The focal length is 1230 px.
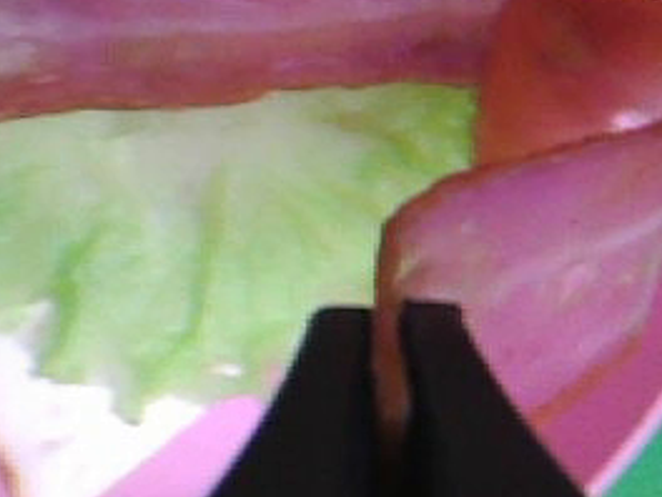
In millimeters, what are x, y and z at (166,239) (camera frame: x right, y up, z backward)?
(-23, 1, -178)

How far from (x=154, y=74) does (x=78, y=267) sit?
3.0cm

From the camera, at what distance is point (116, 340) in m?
0.182

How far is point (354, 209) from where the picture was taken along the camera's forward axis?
189mm

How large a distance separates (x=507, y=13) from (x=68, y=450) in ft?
0.296

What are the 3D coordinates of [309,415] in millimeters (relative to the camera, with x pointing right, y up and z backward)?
(-2, -12, -97)

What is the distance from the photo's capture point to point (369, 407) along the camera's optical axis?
100mm

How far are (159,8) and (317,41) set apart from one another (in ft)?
0.074

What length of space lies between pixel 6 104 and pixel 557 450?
119 mm

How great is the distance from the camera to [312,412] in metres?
0.097

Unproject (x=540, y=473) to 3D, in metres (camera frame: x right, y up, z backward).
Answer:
(0.015, -0.015, -0.089)

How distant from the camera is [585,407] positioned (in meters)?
0.227

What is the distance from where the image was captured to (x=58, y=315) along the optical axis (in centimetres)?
17.7

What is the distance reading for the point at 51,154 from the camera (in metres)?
0.167

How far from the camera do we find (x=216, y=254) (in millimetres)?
183

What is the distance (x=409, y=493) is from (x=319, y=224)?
0.302 ft

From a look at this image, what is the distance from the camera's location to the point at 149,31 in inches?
6.36
